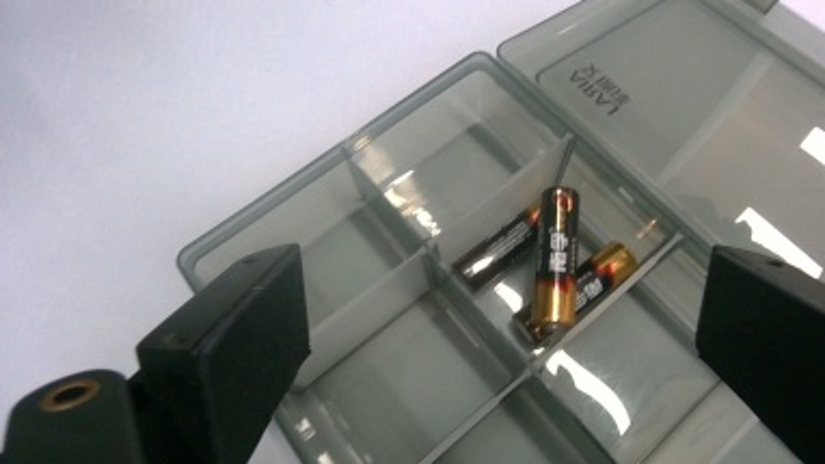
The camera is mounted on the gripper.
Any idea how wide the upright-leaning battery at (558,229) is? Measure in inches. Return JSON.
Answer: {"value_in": 0.5}
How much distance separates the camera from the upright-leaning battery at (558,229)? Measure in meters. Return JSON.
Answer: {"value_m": 0.160}
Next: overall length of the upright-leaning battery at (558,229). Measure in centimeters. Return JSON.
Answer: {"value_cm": 5.1}
